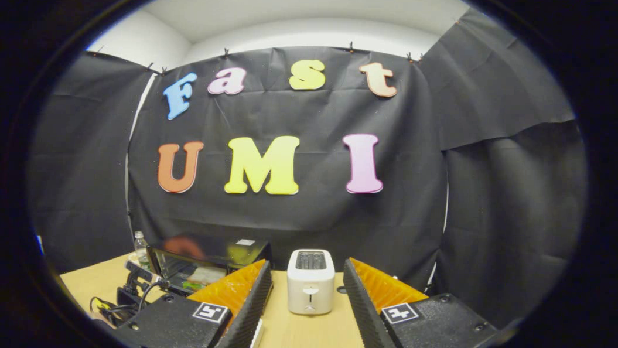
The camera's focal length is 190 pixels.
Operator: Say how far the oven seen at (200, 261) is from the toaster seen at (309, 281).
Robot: That's roughly 27.7 cm.
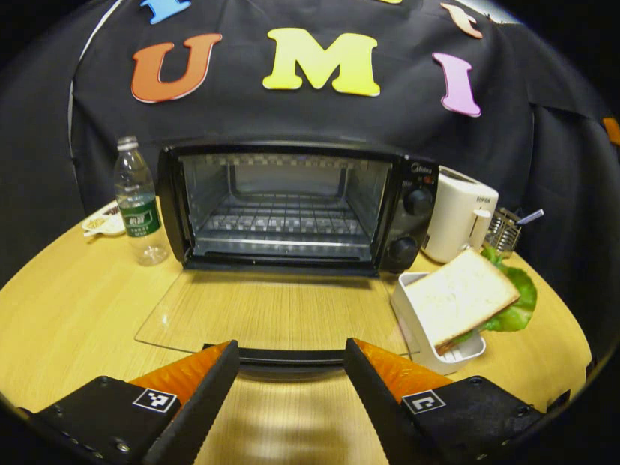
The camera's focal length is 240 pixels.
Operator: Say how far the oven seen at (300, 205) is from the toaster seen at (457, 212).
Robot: That's roughly 27.5 cm.
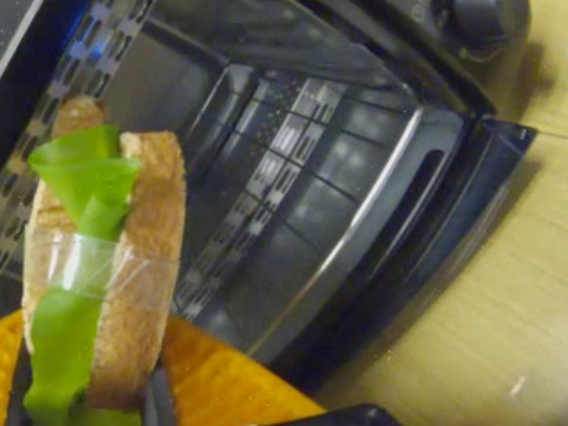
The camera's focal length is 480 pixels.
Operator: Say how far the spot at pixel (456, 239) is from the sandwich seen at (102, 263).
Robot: That's roughly 14.0 cm.
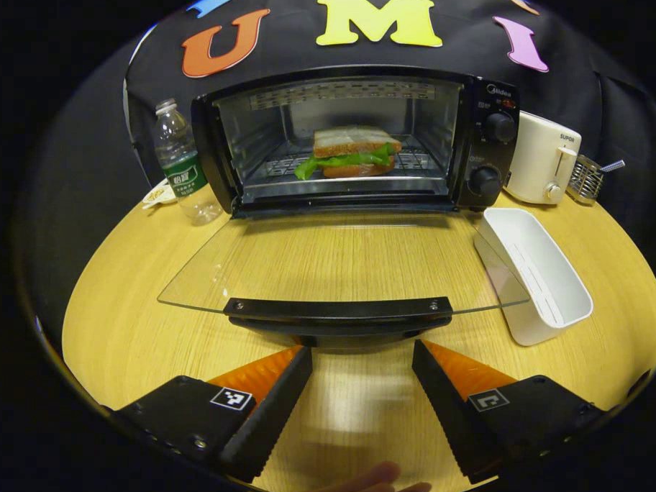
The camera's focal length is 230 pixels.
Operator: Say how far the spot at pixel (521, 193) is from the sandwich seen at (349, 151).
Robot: That's roughly 26.2 cm.
